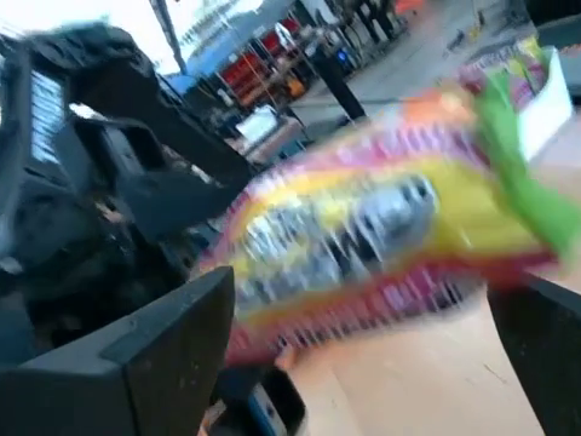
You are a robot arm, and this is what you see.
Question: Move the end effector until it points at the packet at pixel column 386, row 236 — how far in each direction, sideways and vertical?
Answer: right: 0.2 inches and up: 0.7 inches

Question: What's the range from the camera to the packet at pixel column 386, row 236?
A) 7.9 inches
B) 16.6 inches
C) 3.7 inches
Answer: C) 3.7 inches

